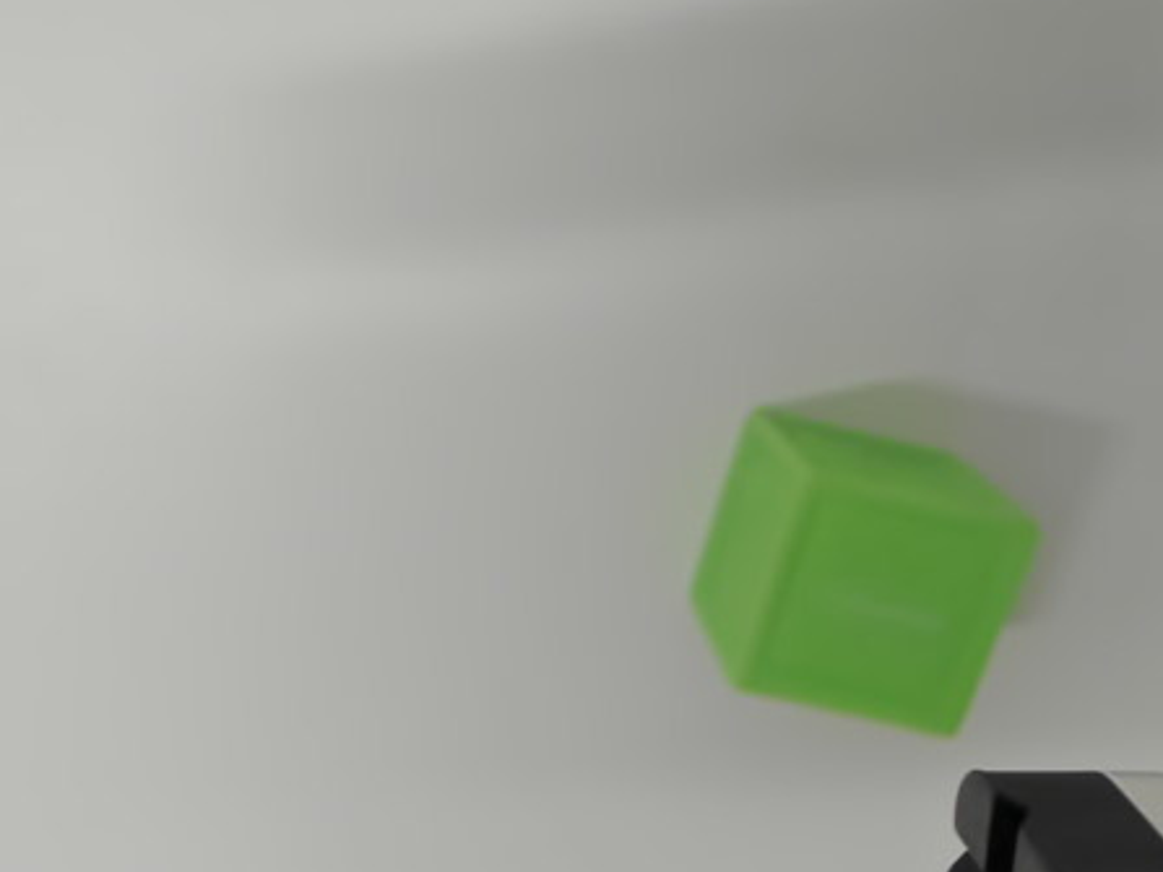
true width of the light green cube ... 74 mm.
depth of the light green cube ... 294 mm.
